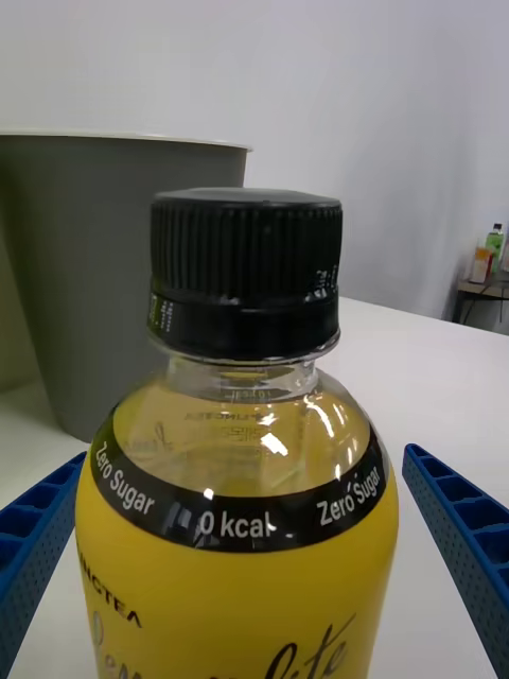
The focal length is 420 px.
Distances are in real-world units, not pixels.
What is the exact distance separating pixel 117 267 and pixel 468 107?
4.189 feet

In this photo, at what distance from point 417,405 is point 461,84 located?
106.1 cm

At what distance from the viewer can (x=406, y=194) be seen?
100.5 centimetres

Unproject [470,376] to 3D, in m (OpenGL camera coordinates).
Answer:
(0.260, -0.041, -0.496)

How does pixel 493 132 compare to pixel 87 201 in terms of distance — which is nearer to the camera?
pixel 87 201

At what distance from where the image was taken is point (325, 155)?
0.714 meters

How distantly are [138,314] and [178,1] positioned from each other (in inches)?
14.89

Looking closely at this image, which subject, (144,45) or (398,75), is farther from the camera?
(398,75)

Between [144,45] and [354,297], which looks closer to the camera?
[144,45]

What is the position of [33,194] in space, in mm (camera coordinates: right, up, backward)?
(-135, 91, -254)

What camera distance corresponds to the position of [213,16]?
18.87 inches

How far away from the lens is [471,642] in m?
0.199

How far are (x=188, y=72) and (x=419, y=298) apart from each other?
3.288ft

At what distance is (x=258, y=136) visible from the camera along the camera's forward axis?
583 mm

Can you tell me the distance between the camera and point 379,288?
1029 mm

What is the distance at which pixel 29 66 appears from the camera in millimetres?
358

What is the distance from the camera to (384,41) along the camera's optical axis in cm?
76.0

